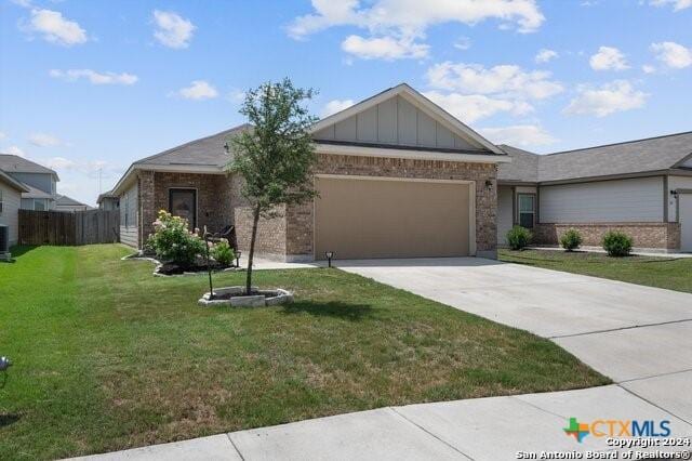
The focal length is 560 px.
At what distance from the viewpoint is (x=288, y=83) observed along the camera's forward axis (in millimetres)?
8898

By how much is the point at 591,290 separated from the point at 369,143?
728 centimetres

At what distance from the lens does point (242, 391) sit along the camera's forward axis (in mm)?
5207

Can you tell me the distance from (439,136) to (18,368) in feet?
44.5

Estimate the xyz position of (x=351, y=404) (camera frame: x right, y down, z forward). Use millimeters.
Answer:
(54, 1577, 5094)

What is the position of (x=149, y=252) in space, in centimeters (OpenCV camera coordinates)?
(-601, 68, 1717)

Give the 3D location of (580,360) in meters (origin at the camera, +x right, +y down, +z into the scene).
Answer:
(2.73, 1.52, 6.55)

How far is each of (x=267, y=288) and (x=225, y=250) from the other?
12.8ft

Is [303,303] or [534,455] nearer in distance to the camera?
[534,455]

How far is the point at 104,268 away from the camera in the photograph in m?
14.7

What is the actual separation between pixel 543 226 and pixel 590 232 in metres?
2.55

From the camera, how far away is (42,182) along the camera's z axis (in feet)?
148

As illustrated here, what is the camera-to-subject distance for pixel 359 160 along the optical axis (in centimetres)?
1553

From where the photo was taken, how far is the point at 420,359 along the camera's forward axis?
20.8 feet

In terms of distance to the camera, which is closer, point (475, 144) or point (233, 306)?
point (233, 306)

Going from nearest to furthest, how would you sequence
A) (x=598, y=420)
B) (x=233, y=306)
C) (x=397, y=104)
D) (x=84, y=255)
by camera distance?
1. (x=598, y=420)
2. (x=233, y=306)
3. (x=397, y=104)
4. (x=84, y=255)

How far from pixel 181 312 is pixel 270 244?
7.71 metres

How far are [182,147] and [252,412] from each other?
1639 centimetres

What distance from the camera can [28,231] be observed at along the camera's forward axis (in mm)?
28422

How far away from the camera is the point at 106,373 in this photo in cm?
549

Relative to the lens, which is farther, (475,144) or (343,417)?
(475,144)

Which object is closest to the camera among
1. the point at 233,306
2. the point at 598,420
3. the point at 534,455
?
the point at 534,455

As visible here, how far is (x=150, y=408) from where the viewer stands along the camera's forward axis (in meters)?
4.76
